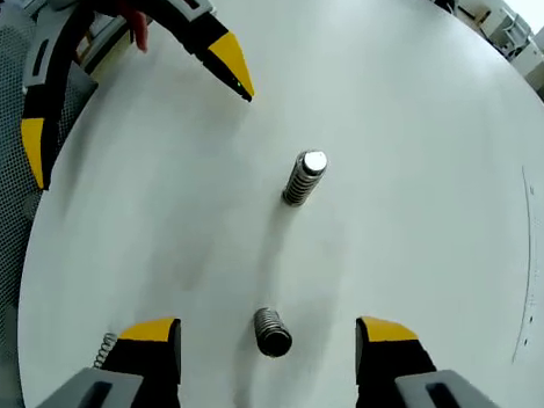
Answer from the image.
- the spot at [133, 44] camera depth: 20 centimetres
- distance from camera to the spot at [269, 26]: 22 centimetres
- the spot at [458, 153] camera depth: 21 centimetres
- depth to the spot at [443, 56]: 26 centimetres
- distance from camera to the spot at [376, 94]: 21 centimetres
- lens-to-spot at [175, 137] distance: 18 centimetres
